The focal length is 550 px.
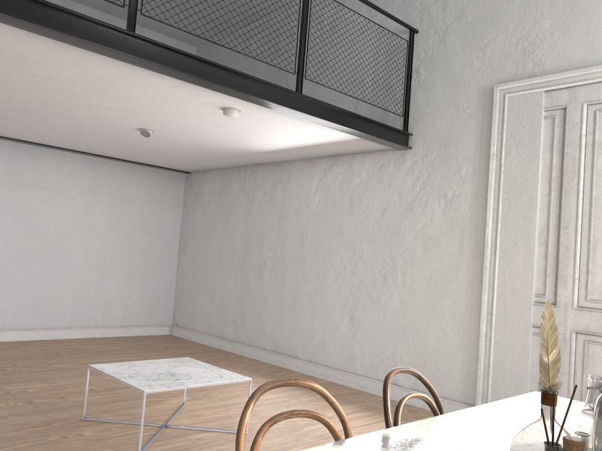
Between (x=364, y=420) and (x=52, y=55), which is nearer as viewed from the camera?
(x=52, y=55)

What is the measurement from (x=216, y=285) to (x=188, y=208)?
1.40m

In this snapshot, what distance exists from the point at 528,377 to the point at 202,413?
2.62 meters

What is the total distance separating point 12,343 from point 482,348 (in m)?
5.38

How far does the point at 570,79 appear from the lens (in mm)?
4422

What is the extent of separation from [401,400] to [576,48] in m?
3.74

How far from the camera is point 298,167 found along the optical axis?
664 cm

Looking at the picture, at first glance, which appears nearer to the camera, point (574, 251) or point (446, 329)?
point (574, 251)

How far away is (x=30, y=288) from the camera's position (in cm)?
692

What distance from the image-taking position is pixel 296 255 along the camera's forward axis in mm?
6517

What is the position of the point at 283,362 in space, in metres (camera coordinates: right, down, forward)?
(-0.20, 1.60, 6.45)

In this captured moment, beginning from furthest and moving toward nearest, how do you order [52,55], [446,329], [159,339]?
[159,339], [446,329], [52,55]

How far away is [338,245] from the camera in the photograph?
6.04m

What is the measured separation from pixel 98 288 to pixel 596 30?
6462mm

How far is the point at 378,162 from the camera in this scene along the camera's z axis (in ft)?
18.9

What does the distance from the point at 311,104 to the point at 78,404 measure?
3.05 meters

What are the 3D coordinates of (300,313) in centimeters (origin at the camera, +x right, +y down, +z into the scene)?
(-1, 102, 637)

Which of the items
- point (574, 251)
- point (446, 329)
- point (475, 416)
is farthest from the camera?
point (446, 329)

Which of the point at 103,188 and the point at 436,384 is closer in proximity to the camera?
the point at 436,384

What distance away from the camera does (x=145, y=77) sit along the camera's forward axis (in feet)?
12.7

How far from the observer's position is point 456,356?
16.1 feet

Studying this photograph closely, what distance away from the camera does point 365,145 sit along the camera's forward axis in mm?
5519

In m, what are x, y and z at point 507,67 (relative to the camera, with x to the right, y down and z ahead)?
(1.80, -1.38, 4.83)
